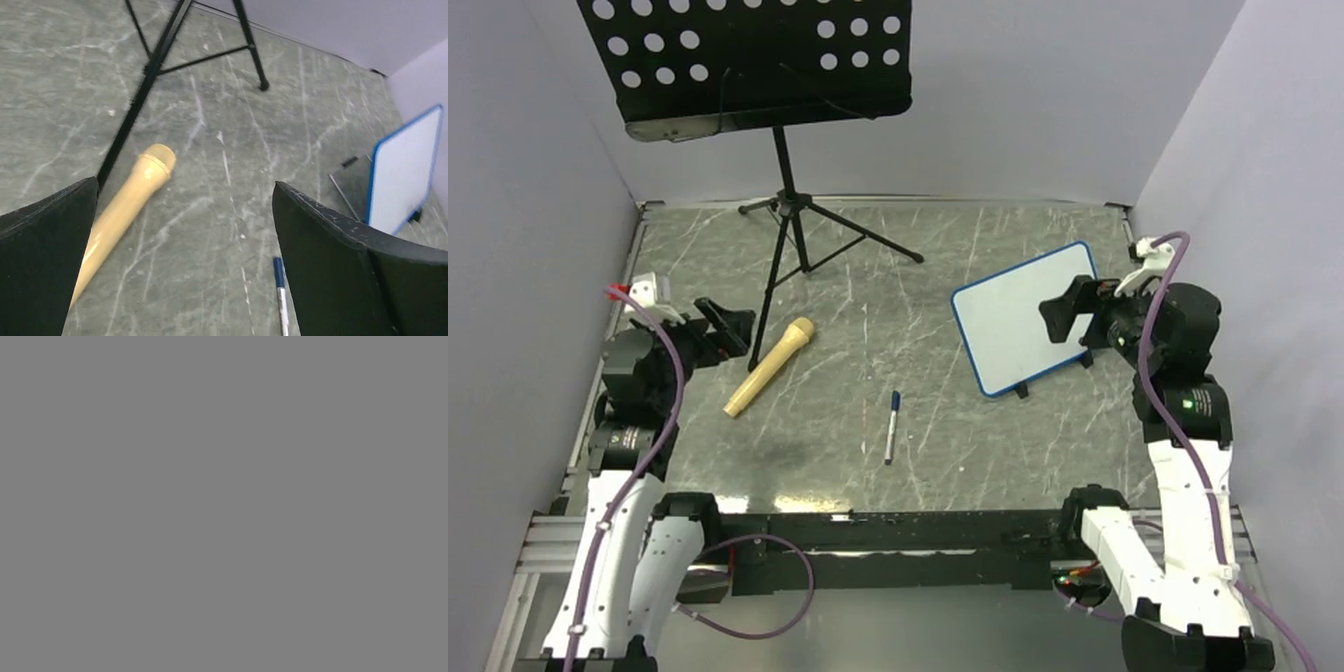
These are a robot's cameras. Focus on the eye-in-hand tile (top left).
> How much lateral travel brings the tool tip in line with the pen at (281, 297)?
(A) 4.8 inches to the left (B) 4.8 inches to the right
B
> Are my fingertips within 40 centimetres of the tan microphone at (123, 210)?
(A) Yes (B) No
A
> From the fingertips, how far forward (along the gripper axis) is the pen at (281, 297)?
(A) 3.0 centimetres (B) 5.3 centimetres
A
